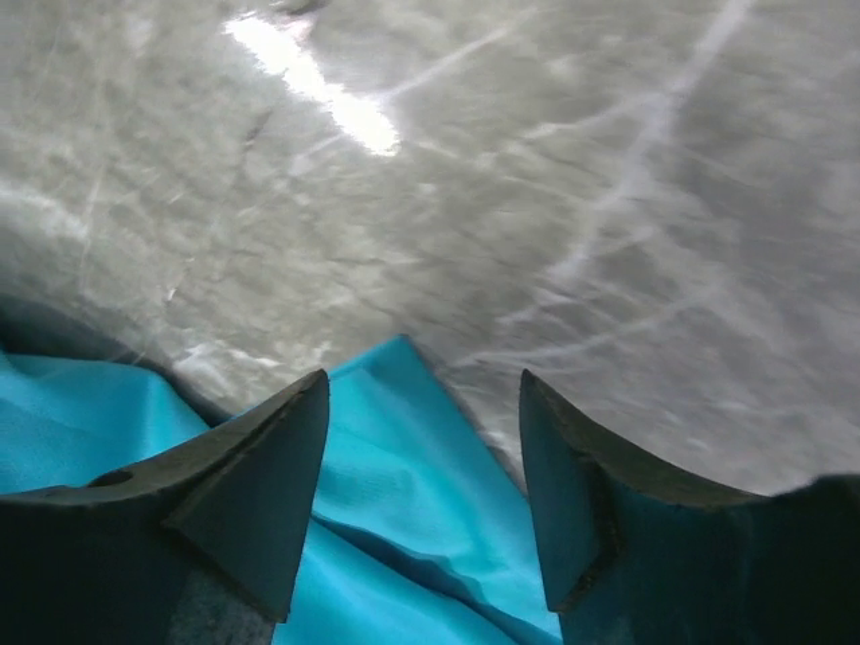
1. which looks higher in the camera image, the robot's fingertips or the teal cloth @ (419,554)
the robot's fingertips
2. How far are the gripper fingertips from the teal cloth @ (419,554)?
9 centimetres
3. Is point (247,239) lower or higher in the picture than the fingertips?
higher
